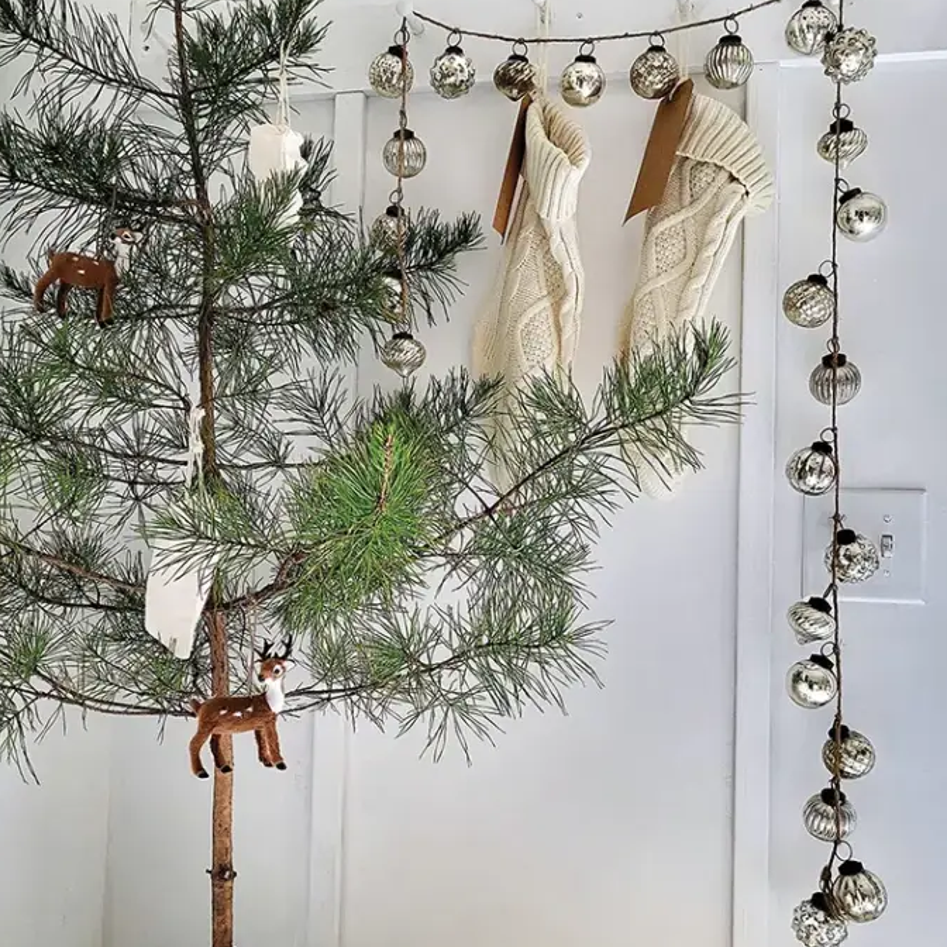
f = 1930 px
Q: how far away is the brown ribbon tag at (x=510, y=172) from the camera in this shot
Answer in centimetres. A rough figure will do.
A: I'd say 185 centimetres.
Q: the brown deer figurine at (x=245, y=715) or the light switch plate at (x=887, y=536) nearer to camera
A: The brown deer figurine is in front.
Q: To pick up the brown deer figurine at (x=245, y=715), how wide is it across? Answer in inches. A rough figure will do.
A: It measures about 3 inches.
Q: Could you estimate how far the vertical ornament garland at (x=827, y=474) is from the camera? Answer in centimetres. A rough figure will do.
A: Close to 177 centimetres.
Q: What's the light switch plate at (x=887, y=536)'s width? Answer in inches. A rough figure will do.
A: Around 5 inches across.
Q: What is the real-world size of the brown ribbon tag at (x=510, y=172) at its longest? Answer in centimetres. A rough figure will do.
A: About 14 centimetres.
